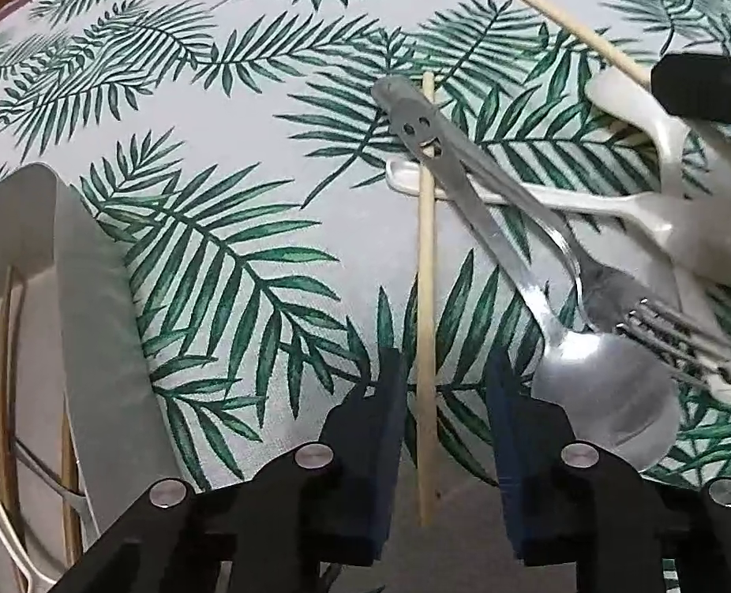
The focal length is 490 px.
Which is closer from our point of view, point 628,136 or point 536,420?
point 536,420

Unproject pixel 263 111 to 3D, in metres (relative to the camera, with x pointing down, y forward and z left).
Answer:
(-0.087, 0.220, 0.052)

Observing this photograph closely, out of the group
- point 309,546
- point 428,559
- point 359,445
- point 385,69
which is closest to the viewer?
point 309,546

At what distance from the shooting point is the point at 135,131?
0.229 metres

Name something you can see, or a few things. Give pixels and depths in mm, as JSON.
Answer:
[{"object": "fork", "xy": [654, 315], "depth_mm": 146}, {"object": "metal spoon", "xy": [599, 393], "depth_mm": 131}, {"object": "grey tray", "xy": [94, 307], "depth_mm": 140}]

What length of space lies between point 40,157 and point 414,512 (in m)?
0.276

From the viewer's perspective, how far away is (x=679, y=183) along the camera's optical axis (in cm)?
15.8

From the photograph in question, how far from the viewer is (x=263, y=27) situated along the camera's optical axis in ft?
0.844

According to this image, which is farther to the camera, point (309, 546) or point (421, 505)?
point (421, 505)

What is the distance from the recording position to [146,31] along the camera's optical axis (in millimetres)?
286

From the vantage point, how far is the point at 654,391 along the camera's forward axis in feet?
0.411

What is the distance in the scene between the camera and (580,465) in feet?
0.239

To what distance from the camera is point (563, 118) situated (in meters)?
0.193

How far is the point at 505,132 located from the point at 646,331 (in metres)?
0.103

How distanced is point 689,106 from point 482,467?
119 millimetres

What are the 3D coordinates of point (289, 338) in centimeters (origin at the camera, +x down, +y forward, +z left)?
(1.4, 16.3, 2.6)

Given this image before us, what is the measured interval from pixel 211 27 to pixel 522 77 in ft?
0.661

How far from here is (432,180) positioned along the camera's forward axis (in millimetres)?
181
